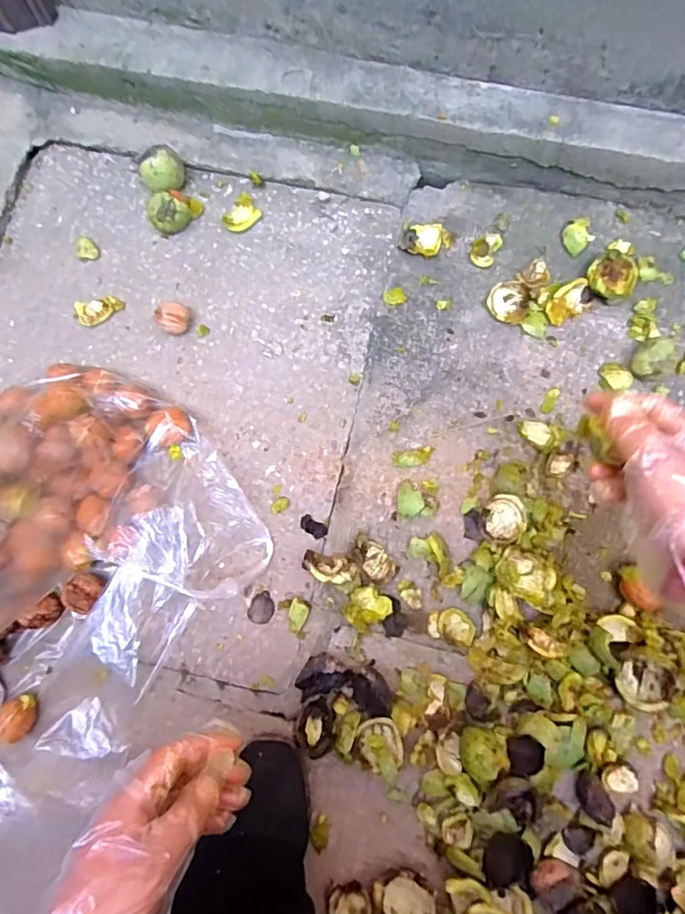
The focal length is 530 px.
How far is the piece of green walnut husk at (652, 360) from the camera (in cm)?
56.4
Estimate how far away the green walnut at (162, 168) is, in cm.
59.6
